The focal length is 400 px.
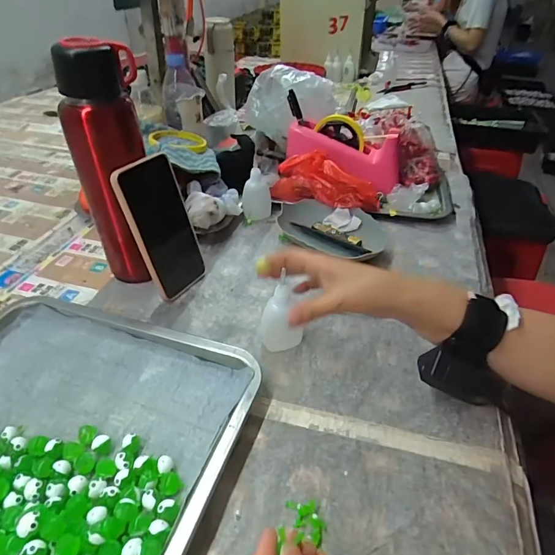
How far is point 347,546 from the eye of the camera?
0.934 feet

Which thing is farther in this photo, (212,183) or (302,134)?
(302,134)

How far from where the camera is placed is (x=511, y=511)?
0.301m

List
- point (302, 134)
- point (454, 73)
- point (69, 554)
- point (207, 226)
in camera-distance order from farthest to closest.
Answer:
point (454, 73) > point (302, 134) > point (207, 226) > point (69, 554)

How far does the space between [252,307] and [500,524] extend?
307 millimetres

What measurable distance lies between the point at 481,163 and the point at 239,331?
1.399m

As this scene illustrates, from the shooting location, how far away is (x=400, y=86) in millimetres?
1231

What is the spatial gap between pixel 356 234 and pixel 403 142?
21.7cm

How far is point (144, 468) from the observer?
0.317 m

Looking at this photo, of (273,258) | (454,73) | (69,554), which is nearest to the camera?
(69,554)

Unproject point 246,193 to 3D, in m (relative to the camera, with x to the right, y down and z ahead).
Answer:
(-0.047, -0.127, 0.600)

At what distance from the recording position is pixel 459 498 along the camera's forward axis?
1.009ft

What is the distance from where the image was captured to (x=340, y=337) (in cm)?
44.0

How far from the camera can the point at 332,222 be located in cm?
60.2

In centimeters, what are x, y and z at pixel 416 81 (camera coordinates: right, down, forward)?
(45.3, -63.6, 129.0)

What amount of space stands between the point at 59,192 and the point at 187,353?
487mm

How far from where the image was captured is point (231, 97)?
1.075m

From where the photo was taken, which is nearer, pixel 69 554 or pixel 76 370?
pixel 69 554

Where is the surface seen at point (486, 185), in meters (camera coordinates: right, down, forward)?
(0.625, -0.276, 1.189)

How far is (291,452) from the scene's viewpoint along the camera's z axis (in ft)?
1.110

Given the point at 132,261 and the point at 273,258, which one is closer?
the point at 273,258

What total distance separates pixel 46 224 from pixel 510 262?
1.095 m

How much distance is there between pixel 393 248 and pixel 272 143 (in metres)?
0.321
